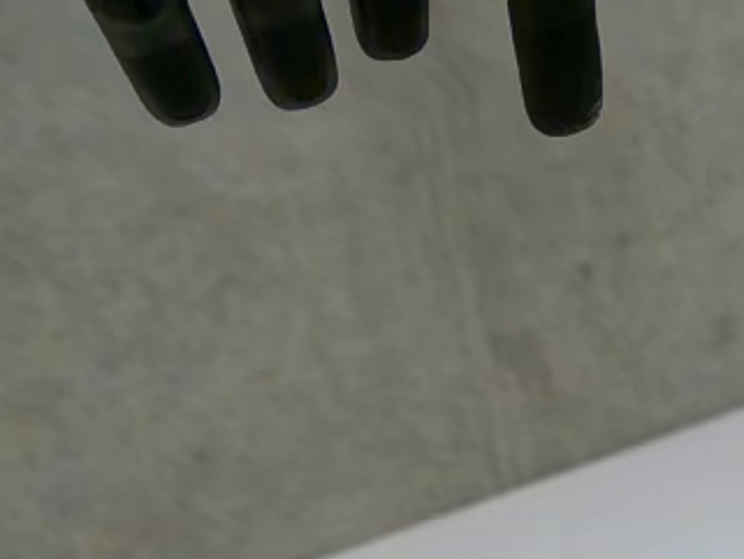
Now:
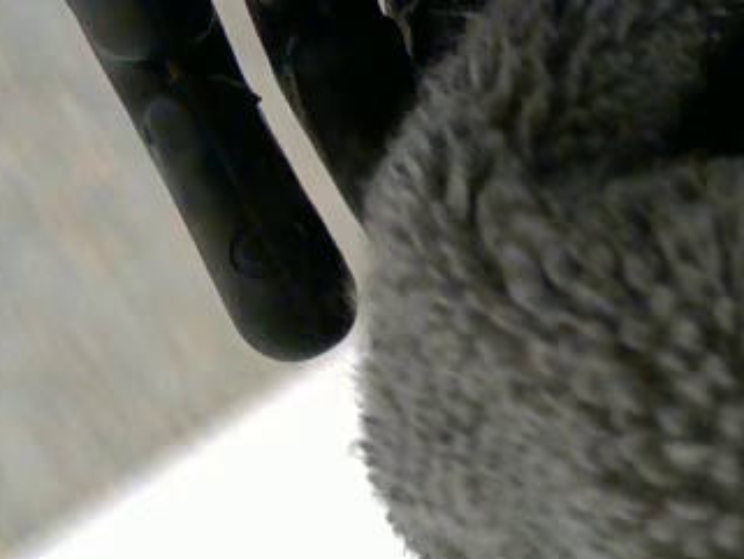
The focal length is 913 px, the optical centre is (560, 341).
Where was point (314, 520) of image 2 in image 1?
out of view
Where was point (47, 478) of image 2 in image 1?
out of view
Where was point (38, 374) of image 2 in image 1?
out of view
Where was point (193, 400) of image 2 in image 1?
out of view
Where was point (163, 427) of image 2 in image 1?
out of view
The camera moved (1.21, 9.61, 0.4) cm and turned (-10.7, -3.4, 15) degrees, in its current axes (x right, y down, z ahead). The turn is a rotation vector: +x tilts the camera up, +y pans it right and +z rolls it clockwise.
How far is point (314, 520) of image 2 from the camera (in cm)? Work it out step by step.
In image 1: out of view, so can't triangulate
Depth by eye: about 46.4 cm
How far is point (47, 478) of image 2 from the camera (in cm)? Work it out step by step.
In image 1: out of view, so can't triangulate
Depth by eye: about 61.9 cm
